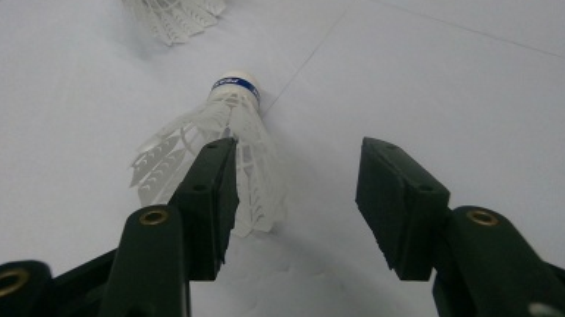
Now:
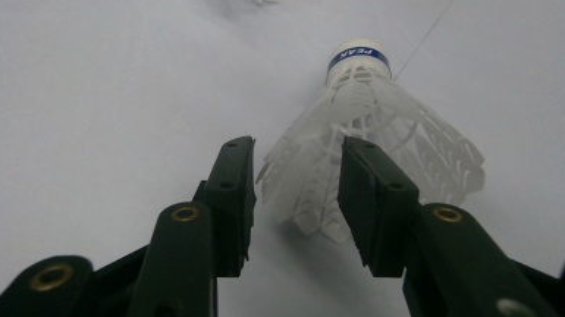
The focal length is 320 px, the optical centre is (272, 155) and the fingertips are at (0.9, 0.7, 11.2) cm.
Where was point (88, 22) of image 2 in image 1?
[25, 67]
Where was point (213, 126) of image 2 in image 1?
[124, 149]
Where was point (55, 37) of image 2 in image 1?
out of view
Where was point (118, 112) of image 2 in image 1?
[44, 141]
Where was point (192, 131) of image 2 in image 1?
[106, 154]
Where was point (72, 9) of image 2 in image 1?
[12, 57]
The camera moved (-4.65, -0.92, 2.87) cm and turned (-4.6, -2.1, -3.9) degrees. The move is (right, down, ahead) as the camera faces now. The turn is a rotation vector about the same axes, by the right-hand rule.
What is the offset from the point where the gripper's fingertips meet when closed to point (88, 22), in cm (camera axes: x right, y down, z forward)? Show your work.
Match in image 1: (25, 67)
Lens distortion: small
Without the rotation = (25, 67) rotated by (4.6, 2.1, 3.9) degrees = (44, 25)
Disparity in x = 44 - 88 = -44 px
Pixels from centre = 44 - 272 = -228 px
Depth = (focal length * move right - pixels from centre * move ahead) / disparity = (320 * (-4.65) - (-228) * 2.87) / (-44) = (-1488 - (-654.36)) / (-44) = -833.64 / (-44) = 18.9 cm
Right of the camera = (x - centre x) * depth / focal length = (88 - 272) * 18.9 / 320 = -10.9 cm
Down from the camera = (y - centre y) * depth / focal length = (22 - 155) * 18.9 / 320 = -7.9 cm
Offset = (right, down, depth) - fingertips = (-10.9, -7.9, 18.9) - (0.9, 0.7, 11.2) = (-11.8, -8.6, 7.7) cm
Between the fingers? no
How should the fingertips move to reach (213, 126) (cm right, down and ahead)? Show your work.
Match in image 1: (124, 149)
Lens distortion: small
Without the rotation = (124, 149) rotated by (4.6, 2.1, 3.9) degrees = (139, 114)
Disparity in x = 139 - 213 = -74 px
Pixels from centre = 139 - 272 = -133 px
Depth = (focal length * move right - pixels from centre * move ahead) / disparity = (320 * (-4.65) - (-133) * 2.87) / (-74) = (-1488 - (-381.71)) / (-74) = -1106.29 / (-74) = 14.9 cm
Right of the camera = (x - centre x) * depth / focal length = (213 - 272) * 14.9 / 320 = -2.7 cm
Down from the camera = (y - centre y) * depth / focal length = (126 - 155) * 14.9 / 320 = -1.4 cm
Offset = (right, down, depth) - fingertips = (-2.7, -1.4, 14.9) - (0.9, 0.7, 11.2) = (-3.6, -2.1, 3.7) cm
Between the fingers? no
